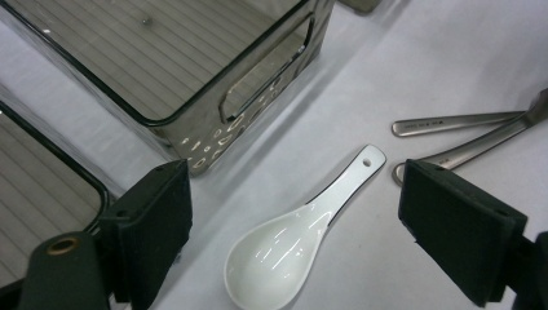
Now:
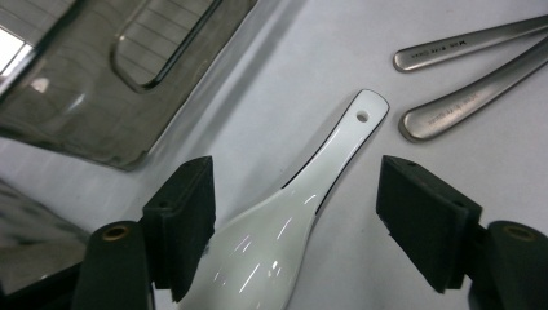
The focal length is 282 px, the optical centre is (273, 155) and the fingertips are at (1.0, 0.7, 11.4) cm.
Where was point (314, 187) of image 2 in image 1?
[329, 206]
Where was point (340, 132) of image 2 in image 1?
[350, 171]
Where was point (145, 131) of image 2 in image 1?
[214, 150]
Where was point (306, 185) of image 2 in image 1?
[323, 203]
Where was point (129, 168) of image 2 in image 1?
[195, 175]
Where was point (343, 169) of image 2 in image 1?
[349, 198]
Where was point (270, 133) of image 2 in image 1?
[299, 165]
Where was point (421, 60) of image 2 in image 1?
[412, 130]
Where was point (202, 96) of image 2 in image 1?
[253, 132]
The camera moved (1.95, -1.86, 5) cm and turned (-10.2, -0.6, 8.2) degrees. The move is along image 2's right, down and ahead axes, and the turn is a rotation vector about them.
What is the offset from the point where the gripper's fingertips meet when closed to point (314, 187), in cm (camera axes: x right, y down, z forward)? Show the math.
Match in image 1: (329, 206)
Lens distortion: small
Without the rotation = (329, 206) rotated by (10.2, 0.6, -8.2) degrees = (334, 147)
Shift in y = 147 - 187 = -40 px
Pixels from centre = 147 - 155 = -8 px
Depth = (focal length · move down - pixels from centre · move ahead) / shift = (282 · (-1.86) - (-8) · 5) / (-40) = (-524.52 - (-40)) / (-40) = -484.52 / (-40) = 12.1 cm
Right of the camera = (x - centre x) · depth / focal length = (314 - 273) · 12.1 / 282 = 1.8 cm
Down from the camera = (y - centre y) · depth / focal length = (187 - 155) · 12.1 / 282 = 1.4 cm
From the fingertips = (right, down, depth) - fingertips = (1.8, 1.4, 12.1) - (1.0, 0.7, 11.4) = (0.8, 0.7, 0.7) cm
Would closing now pinch that exact spot? maybe
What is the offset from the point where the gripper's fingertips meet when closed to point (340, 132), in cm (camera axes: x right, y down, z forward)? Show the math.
Match in image 1: (350, 171)
Lens distortion: small
Without the rotation = (350, 171) rotated by (10.2, 0.6, -8.2) degrees = (352, 109)
Shift in y = 109 - 132 = -23 px
Pixels from centre = 109 - 155 = -46 px
Depth = (focal length · move down - pixels from centre · move ahead) / shift = (282 · (-1.86) - (-46) · 5) / (-23) = (-524.52 - (-230)) / (-23) = -294.52 / (-23) = 12.8 cm
Right of the camera = (x - centre x) · depth / focal length = (340 - 273) · 12.8 / 282 = 3.0 cm
Down from the camera = (y - centre y) · depth / focal length = (132 - 155) · 12.8 / 282 = -1.0 cm
From the fingertips = (right, down, depth) - fingertips = (3.0, -1.0, 12.8) - (1.0, 0.7, 11.4) = (2.0, -1.7, 1.4) cm
Would closing now pinch that exact spot? no
